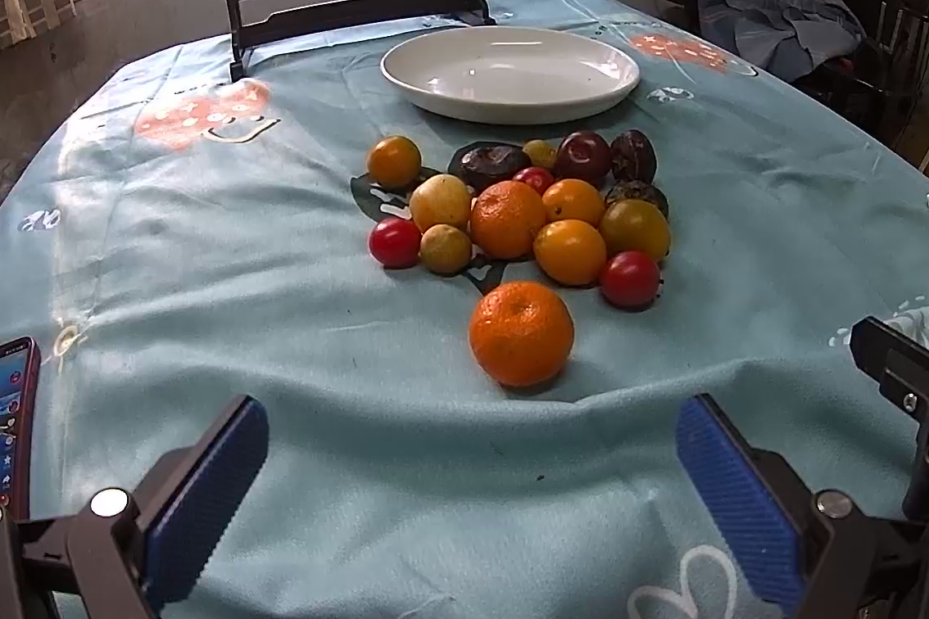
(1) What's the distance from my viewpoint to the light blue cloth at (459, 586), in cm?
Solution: Roughly 13.6 cm.
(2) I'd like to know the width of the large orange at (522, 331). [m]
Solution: Looks like 0.045 m.
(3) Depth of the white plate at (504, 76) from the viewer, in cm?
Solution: Maybe 51.4 cm.
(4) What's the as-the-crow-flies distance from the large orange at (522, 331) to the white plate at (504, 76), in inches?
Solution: Around 14.9 in.
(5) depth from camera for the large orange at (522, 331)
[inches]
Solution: Maybe 8.1 in.
